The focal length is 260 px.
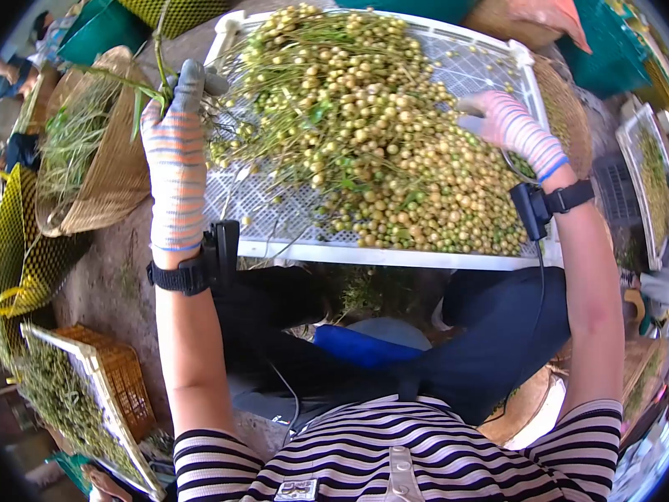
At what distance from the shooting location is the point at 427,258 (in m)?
0.40

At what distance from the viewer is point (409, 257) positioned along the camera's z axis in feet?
1.31

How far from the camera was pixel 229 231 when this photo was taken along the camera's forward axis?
25.1 centimetres

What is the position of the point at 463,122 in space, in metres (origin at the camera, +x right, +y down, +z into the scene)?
(0.177, -0.177, 0.290)

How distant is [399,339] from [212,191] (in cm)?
51.0

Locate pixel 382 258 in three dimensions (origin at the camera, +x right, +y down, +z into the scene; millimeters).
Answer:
(76, 12, 403)

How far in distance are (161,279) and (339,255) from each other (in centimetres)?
27.8

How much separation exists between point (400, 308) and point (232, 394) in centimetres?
53.7

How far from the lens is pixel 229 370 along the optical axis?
30.6 cm

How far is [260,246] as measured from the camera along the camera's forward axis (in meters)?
0.42

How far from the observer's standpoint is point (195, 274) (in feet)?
0.66

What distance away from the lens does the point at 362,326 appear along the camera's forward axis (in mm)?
579

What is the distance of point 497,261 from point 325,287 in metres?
0.42

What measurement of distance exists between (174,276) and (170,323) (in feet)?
0.16

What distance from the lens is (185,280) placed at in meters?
0.20

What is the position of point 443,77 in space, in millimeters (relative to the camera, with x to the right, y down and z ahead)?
(243, -391, 445)

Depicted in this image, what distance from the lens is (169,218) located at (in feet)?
0.55
